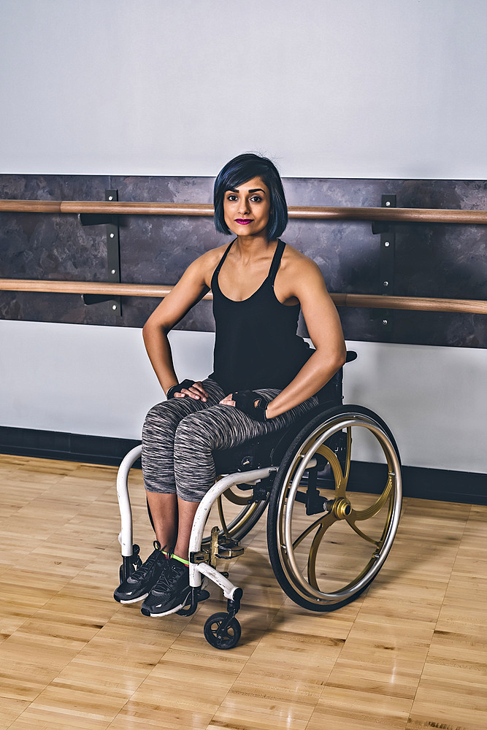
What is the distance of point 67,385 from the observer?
310 centimetres

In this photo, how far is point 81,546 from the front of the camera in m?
2.37

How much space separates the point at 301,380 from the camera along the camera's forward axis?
1964 mm

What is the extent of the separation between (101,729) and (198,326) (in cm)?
156

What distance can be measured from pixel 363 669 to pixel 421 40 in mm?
1813

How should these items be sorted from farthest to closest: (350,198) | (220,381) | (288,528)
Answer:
(350,198) > (220,381) > (288,528)

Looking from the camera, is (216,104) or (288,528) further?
(216,104)

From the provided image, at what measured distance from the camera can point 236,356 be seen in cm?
211

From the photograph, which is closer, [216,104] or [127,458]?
[127,458]

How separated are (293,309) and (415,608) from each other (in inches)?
31.6

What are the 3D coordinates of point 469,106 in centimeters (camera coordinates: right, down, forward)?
(69, -79, 249)

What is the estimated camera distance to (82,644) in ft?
6.10

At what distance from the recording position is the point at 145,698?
1.66 metres

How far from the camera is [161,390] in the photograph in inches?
117

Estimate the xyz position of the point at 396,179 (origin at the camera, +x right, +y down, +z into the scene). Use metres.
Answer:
(0.48, -0.58, 2.59)

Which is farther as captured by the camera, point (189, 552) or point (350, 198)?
point (350, 198)

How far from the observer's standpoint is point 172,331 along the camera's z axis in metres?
2.93

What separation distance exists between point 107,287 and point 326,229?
0.77 m

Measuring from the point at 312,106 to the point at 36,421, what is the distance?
1553mm

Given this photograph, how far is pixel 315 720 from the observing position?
1.60 m

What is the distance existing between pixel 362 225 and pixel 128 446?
1.17 m

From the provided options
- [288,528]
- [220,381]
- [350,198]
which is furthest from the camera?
[350,198]

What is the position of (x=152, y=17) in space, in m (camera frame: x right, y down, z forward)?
(-0.30, -1.15, 2.72)
